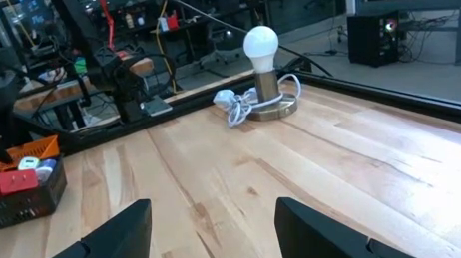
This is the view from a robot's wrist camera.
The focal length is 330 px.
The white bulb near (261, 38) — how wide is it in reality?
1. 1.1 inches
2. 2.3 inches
2
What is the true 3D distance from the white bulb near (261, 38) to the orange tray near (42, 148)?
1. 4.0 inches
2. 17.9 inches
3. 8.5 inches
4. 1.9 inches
2
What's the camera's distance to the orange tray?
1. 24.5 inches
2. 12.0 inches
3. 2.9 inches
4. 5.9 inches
1
